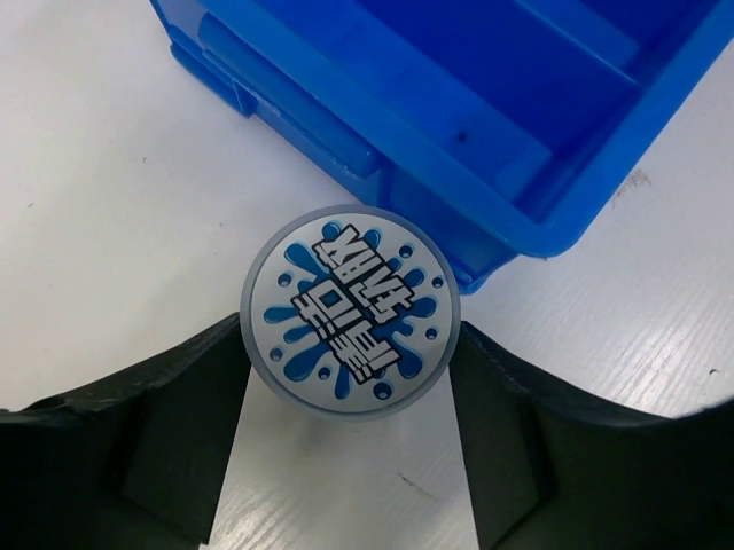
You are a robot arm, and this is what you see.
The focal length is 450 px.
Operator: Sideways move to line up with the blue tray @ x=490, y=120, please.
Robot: 2.6 in right
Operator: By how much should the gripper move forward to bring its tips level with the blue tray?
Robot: 4.6 in
